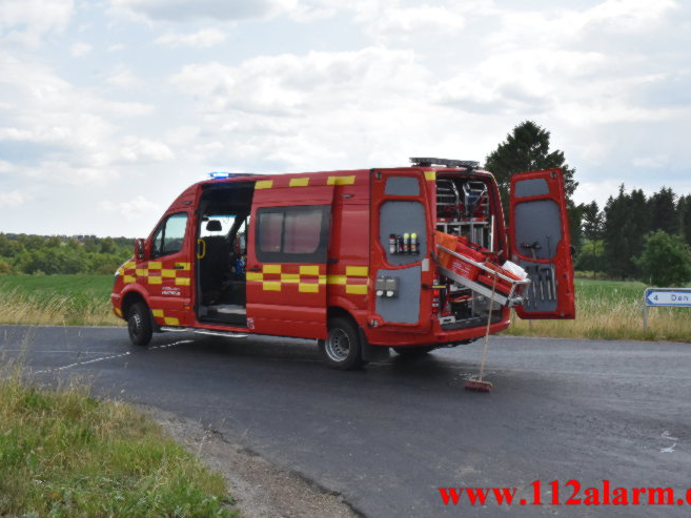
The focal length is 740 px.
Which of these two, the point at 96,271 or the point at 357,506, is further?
the point at 96,271

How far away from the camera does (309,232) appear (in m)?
9.75

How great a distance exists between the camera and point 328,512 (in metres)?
4.77

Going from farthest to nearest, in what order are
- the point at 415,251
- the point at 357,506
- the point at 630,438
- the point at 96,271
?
the point at 96,271, the point at 415,251, the point at 630,438, the point at 357,506

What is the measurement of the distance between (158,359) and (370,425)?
5201mm

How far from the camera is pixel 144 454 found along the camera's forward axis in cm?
546

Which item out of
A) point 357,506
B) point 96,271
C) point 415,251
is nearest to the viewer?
point 357,506

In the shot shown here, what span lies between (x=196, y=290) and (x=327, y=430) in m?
5.35

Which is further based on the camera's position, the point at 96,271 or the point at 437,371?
the point at 96,271

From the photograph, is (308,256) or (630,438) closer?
(630,438)

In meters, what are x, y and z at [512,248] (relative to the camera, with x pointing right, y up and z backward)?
(2.29, 0.14, -10.15)

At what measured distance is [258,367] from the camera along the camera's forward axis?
10.3m

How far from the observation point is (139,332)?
12570mm

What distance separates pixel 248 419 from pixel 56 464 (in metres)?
2.29

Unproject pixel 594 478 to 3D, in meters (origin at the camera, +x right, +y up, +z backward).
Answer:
(1.78, -1.57, -5.29)

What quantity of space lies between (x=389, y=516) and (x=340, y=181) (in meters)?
5.53

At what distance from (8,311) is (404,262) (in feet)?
42.8

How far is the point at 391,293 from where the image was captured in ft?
29.1

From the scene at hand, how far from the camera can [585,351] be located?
37.1 feet

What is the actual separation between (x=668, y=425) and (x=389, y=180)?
408cm

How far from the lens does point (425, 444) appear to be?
20.4 ft

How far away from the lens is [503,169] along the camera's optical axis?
75.2 metres

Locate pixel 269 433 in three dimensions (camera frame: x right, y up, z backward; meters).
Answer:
(-0.69, -1.59, -6.77)
